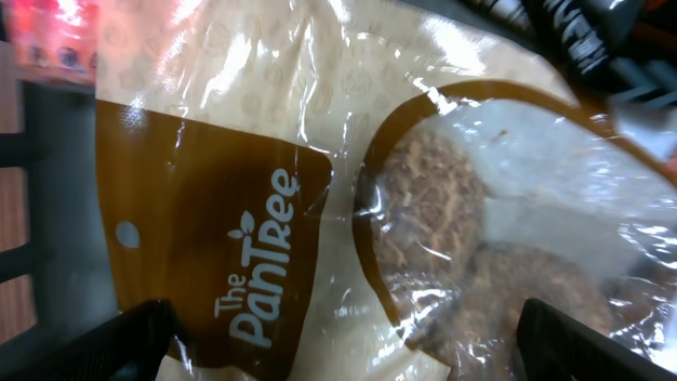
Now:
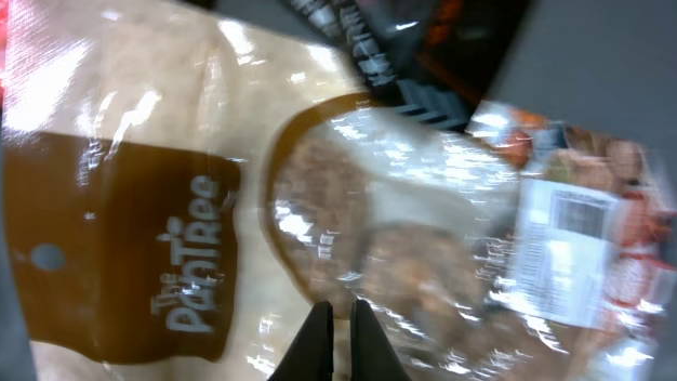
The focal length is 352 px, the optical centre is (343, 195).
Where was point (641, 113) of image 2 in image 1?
out of view
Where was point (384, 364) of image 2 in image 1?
on the gripper
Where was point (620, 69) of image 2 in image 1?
out of view
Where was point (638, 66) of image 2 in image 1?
out of view
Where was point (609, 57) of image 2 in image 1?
out of view
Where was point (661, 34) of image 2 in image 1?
out of view
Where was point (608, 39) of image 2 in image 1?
out of view
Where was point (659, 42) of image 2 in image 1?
out of view
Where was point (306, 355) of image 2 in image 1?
on the gripper
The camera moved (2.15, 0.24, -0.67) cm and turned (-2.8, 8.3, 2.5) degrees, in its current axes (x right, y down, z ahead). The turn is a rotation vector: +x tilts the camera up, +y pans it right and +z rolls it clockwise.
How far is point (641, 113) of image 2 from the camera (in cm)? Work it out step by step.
In image 1: out of view, so can't triangulate
Estimated depth ≈ 14.0 cm
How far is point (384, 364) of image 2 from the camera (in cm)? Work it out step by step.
In image 1: it moves with the camera, so can't triangulate
Estimated depth ≈ 6.2 cm
